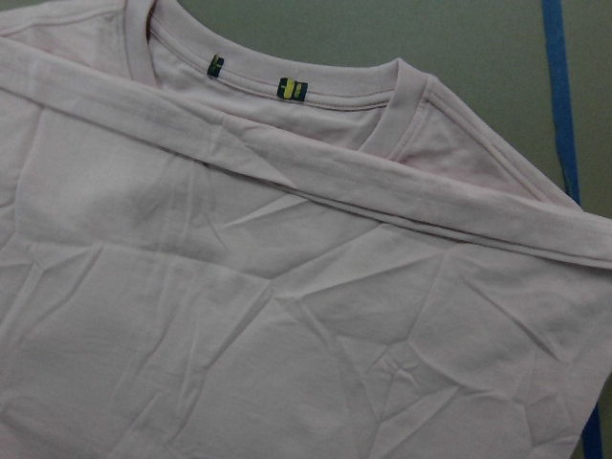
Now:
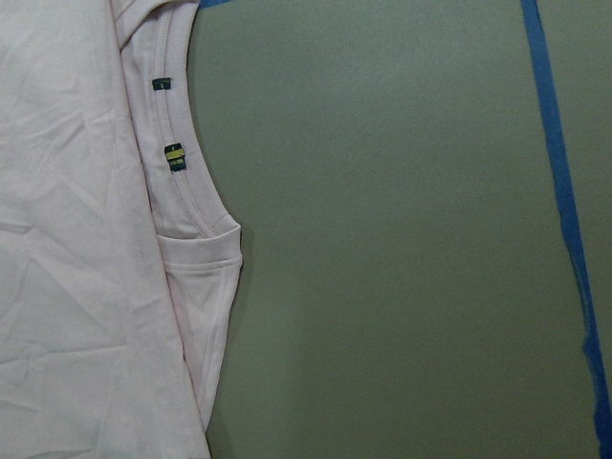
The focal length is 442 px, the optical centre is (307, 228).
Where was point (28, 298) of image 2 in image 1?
[4, 207]
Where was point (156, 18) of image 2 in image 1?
out of view
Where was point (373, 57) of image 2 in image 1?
out of view
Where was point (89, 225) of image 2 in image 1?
[66, 131]
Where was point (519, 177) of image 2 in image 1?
[515, 87]
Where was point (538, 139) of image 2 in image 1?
[538, 46]
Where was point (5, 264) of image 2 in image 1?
out of view
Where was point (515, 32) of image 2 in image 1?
out of view
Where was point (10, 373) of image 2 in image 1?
out of view
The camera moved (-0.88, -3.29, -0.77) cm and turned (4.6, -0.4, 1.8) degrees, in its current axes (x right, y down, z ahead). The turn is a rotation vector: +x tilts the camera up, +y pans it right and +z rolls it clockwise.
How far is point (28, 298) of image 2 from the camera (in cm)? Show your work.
In image 1: (4, 207)
Lens distortion: small
Corrected for the turn = (4, 207) rotated by (-4.6, 0.4, -1.8) degrees = (8, 252)
Disparity in y = 252 - 298 = -46 px
Pixels from centre = 252 - 228 = 24 px
Depth = (focal length * move down - pixels from centre * move ahead) / disparity = (442 * (-3.29) - 24 * (-0.77)) / (-46) = (-1454.18 - (-18.48)) / (-46) = -1435.7 / (-46) = 31.2 cm
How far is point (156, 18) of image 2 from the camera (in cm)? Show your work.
In image 1: out of view, so can't triangulate
Estimated depth ~ 29.7 cm
